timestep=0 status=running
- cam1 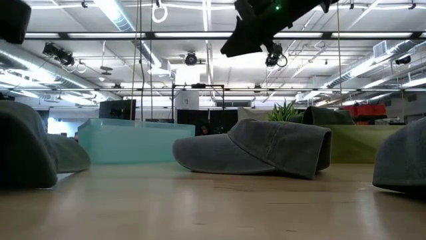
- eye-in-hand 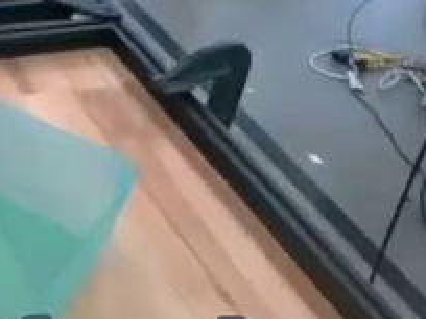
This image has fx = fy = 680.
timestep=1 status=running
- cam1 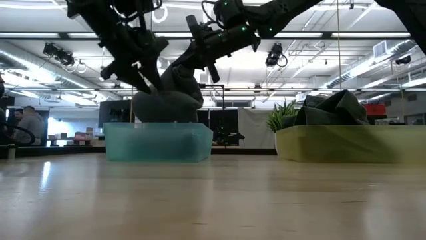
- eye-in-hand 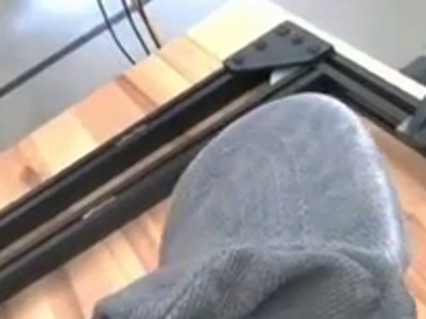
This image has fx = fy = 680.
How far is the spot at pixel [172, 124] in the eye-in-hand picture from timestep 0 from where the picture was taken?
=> 56.9 centimeters
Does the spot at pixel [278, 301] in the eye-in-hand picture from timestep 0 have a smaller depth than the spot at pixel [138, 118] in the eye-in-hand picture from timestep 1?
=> yes
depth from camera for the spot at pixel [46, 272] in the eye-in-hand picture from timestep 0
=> 40.9 centimeters
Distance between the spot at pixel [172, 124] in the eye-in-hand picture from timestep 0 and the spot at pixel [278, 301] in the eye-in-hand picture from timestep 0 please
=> 18.7 centimeters
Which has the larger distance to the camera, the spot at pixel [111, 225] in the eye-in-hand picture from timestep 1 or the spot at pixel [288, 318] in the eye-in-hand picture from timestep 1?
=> the spot at pixel [111, 225] in the eye-in-hand picture from timestep 1
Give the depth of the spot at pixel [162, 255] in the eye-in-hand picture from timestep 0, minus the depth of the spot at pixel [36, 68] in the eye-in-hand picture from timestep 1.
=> -216.9 centimeters
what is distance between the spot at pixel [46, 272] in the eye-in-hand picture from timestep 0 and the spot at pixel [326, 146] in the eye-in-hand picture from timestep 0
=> 182.5 centimeters
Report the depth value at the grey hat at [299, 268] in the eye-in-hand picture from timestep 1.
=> 9.4 centimeters
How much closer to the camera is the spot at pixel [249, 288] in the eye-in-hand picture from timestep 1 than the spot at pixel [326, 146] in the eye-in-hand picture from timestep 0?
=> 208.3 centimeters
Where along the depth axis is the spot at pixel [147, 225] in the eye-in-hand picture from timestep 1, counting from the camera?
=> 47.2 centimeters
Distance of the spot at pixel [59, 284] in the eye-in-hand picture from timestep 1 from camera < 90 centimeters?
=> yes
